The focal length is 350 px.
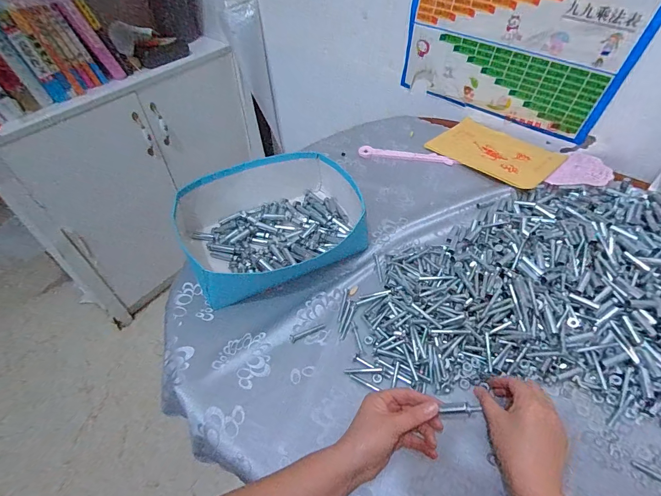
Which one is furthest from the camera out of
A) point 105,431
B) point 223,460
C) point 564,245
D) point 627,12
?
point 105,431

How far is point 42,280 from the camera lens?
4.381 feet

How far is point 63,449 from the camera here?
1.093 metres

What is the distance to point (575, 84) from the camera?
2.390 feet

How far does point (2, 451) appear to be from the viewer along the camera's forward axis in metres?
1.072

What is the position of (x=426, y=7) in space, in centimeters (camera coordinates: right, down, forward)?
(22.0, -55.5, 80.1)

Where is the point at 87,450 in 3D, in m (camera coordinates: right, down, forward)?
(-0.762, 0.637, 1.090)

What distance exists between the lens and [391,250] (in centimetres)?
62.0

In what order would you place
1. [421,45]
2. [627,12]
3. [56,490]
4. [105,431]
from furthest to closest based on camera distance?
[105,431]
[56,490]
[421,45]
[627,12]

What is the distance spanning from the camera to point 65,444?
1102 mm

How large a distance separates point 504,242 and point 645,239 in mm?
211

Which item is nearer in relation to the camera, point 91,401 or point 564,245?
point 564,245

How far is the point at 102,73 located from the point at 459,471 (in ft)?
3.989

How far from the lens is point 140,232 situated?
1.306m

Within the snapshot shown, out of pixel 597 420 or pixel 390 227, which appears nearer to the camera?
pixel 597 420

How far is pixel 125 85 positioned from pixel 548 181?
1139 millimetres

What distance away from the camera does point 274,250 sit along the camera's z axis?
1.974ft

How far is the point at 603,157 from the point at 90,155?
1350mm

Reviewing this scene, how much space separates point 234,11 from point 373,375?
1178mm

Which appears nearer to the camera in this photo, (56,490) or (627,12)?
(627,12)

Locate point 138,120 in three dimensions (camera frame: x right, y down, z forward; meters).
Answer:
(-0.589, -0.390, 1.064)

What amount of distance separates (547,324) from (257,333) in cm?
41.3

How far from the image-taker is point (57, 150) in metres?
0.961
